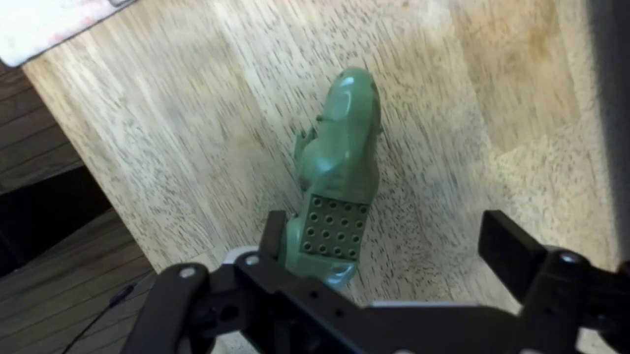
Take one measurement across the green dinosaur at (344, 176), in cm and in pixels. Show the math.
True size ≈ 4.2 cm
Edge pixels: (297, 170), (378, 182)
Size in pixels = √((378 − 297)² + (182 − 170)²) = 82 px
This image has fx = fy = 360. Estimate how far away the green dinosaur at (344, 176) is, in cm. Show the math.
Distance = focal length × true size / size in pixels = 360 × 4.2 / 82 = 18.4 cm
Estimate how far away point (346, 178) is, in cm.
17.2
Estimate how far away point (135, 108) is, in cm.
20.4
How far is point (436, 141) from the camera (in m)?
0.233
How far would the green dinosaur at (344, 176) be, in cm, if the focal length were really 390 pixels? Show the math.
Distance = focal length × true size / size in pixels = 390 × 4.2 / 82 = 20.0 cm
